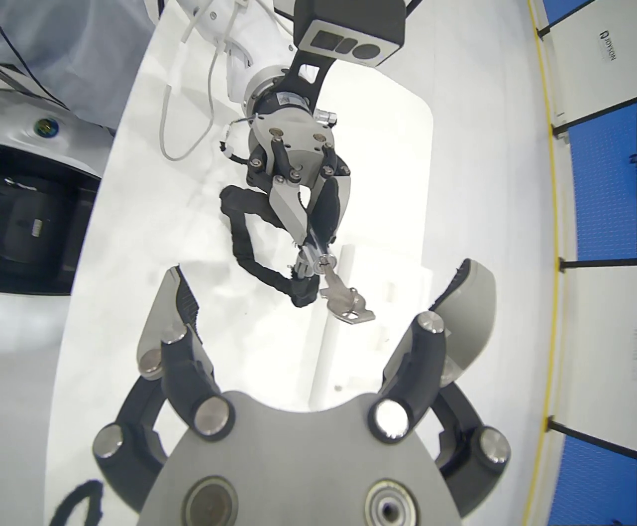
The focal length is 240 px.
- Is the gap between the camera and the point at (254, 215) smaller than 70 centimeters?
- yes
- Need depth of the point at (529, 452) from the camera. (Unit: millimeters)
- 1819 millimeters
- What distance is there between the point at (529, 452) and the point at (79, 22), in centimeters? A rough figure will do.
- 345 centimeters
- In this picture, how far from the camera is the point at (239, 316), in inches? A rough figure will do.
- 15 inches
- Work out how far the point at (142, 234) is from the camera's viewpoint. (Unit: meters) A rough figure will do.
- 0.33 meters
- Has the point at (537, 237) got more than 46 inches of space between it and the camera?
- yes
